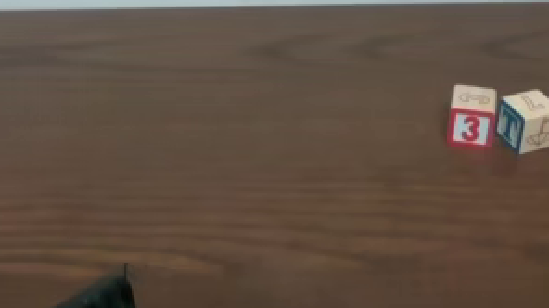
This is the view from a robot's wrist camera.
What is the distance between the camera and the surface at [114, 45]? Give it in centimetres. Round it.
Roughly 57 cm.
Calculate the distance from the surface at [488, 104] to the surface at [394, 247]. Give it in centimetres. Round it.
Roughly 13 cm.
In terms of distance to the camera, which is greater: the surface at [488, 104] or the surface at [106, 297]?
The surface at [488, 104].
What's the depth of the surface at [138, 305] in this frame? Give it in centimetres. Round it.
Roughly 32 cm.
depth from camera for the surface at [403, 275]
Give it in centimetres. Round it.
Roughly 32 cm.
